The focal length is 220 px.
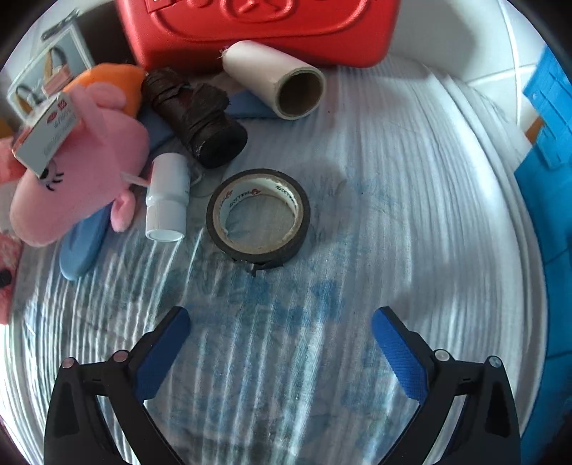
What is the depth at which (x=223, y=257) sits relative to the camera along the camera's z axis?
12.7 centimetres

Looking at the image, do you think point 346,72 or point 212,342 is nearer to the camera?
point 212,342

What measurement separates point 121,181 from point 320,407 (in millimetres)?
192

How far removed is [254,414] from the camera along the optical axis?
9.6cm

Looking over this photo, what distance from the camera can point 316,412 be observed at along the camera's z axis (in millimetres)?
97

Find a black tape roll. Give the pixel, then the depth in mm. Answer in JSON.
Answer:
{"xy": [257, 214], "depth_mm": 137}

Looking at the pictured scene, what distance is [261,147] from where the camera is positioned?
156 mm

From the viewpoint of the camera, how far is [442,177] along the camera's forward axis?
0.152 meters

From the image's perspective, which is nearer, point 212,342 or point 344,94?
point 212,342

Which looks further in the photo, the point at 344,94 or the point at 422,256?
the point at 344,94

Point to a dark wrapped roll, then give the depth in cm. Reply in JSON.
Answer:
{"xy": [200, 118], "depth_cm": 12.6}

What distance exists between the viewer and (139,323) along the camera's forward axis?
112 mm

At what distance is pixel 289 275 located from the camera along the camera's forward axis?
0.124 m

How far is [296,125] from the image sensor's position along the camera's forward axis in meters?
0.166

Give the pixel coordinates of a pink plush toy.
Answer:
[82, 171]

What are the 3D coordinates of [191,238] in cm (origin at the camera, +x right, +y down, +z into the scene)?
(-5.8, -0.3, 13.1)

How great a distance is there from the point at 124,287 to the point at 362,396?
6.50 inches

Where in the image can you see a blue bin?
(547, 178)

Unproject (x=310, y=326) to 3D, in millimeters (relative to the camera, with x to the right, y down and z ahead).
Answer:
(15, 45, 115)

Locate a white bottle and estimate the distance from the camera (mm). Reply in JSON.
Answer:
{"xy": [167, 200], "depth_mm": 120}

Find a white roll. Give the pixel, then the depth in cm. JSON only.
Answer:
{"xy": [275, 78], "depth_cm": 12.5}

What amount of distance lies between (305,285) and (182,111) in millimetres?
149

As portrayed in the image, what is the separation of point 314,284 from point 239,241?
0.051m
